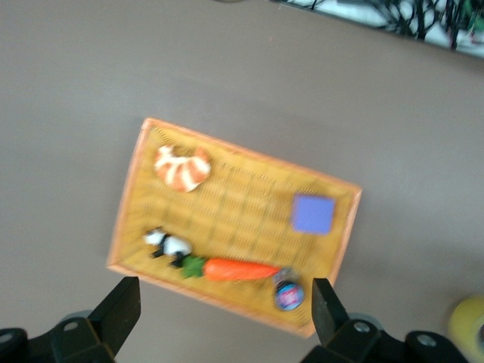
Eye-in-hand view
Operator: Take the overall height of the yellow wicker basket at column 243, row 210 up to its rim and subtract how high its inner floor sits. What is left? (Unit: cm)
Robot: 6.1 cm
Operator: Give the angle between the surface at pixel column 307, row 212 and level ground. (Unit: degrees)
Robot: 4 degrees
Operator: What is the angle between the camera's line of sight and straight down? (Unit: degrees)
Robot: 5 degrees
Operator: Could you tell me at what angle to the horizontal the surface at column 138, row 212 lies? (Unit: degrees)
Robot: 67 degrees
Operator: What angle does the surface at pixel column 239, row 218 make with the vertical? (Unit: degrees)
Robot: 89 degrees
